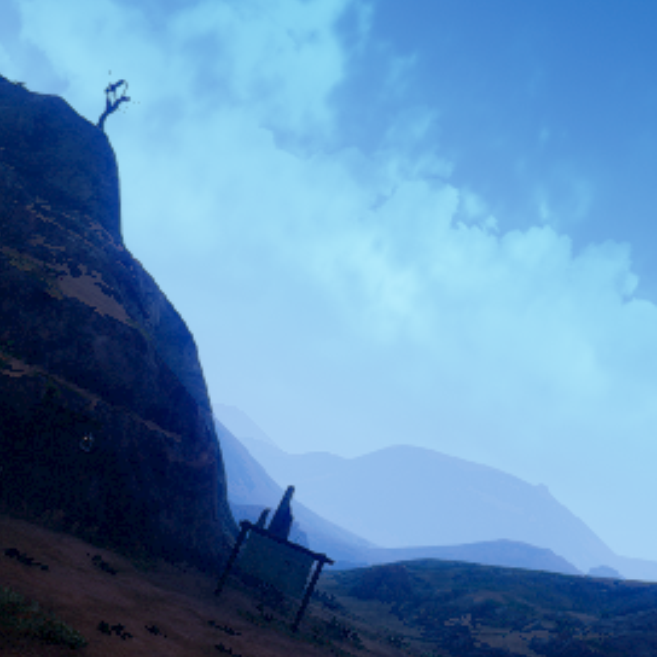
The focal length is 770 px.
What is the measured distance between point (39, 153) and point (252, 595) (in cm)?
3145

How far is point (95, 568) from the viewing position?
61.5 feet

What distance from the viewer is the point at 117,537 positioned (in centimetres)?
2331

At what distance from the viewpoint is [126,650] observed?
469 inches

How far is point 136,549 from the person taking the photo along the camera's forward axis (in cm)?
2446

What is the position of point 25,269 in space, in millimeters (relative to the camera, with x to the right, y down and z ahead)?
(-11060, -2405, 29816)

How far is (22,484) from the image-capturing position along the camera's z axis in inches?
865

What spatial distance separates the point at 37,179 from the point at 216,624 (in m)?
33.4

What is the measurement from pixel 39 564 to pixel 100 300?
59.6 feet

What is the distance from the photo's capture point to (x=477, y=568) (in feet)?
207

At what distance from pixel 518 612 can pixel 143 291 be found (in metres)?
28.5

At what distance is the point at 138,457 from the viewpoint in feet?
86.3

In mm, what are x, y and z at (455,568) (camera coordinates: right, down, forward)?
(10450, 18700, 63291)

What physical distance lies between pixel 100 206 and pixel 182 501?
2653cm

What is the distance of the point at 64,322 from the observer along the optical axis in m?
28.4

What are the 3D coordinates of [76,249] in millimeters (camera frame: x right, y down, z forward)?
(-11771, -3978, 37844)

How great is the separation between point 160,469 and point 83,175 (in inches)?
1072

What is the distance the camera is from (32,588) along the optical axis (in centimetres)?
1343
